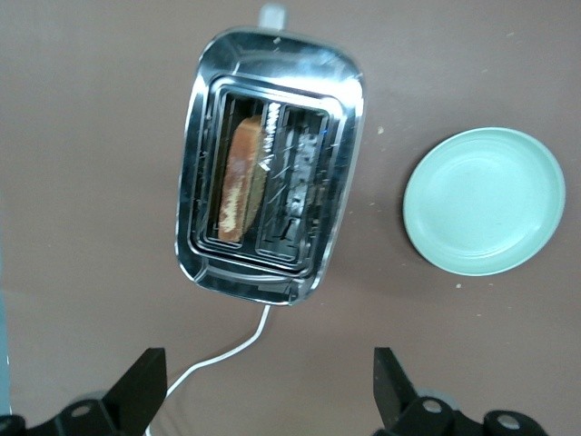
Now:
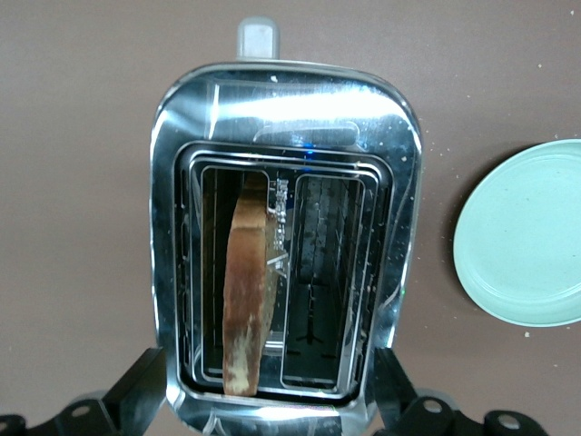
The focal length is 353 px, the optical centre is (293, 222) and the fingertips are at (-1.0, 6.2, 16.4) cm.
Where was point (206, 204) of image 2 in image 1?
[224, 119]
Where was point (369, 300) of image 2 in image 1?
[320, 196]
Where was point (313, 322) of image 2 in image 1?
[287, 231]
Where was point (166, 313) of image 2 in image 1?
[187, 189]
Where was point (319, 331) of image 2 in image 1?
[289, 235]
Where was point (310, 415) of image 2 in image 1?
[272, 276]
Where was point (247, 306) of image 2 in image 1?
[241, 168]
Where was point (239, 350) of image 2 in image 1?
[232, 196]
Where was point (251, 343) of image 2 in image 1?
[240, 193]
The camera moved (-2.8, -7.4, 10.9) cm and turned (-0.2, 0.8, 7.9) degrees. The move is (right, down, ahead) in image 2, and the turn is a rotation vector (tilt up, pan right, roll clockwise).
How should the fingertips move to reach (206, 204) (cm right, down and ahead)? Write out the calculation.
Match in image 1: (224, 119)
Lens distortion: small
With the camera's turn undone = (224, 119) rotated by (0.2, -0.8, -7.9) degrees = (205, 128)
Shift in y = 128 − 204 = -76 px
Pixels from centre = 128 − 222 = -94 px
Depth = (focal length × move down − pixels from centre × move ahead) ÷ shift = (353 × (-7.4) − (-94) × 10.9) ÷ (-76) = (-2612.2 − (-1024.6)) ÷ (-76) = -1587.6 ÷ (-76) = 20.9 cm
Right of the camera = (x − centre x) × depth ÷ focal length = (206 − 293) × 20.9 ÷ 353 = -5.2 cm
Down from the camera = (y − centre y) × depth ÷ focal length = (204 − 222) × 20.9 ÷ 353 = -1.1 cm
Offset = (right, down, depth) − fingertips = (-5.2, -1.1, 20.9) − (-1.0, 6.2, 16.4) = (-4.2, -7.3, 4.5) cm
Between the fingers? no
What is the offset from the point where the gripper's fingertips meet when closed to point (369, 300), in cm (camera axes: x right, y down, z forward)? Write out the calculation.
Match in image 1: (320, 196)
Lens distortion: small
With the camera's turn undone = (320, 196) rotated by (0.2, -0.8, -7.9) degrees = (311, 192)
Shift in y = 192 − 300 = -108 px
Pixels from centre = 192 − 222 = -30 px
Depth = (focal length × move down − pixels from centre × move ahead) ÷ shift = (353 × (-7.4) − (-30) × 10.9) ÷ (-108) = (-2612.2 − (-327)) ÷ (-108) = -2285.2 ÷ (-108) = 21.2 cm
Right of the camera = (x − centre x) × depth ÷ focal length = (369 − 293) × 21.2 ÷ 353 = 4.6 cm
Down from the camera = (y − centre y) × depth ÷ focal length = (300 − 222) × 21.2 ÷ 353 = 4.7 cm
Offset = (right, down, depth) − fingertips = (4.6, 4.7, 21.2) − (-1.0, 6.2, 16.4) = (5.6, -1.5, 4.8) cm
Between the fingers? no
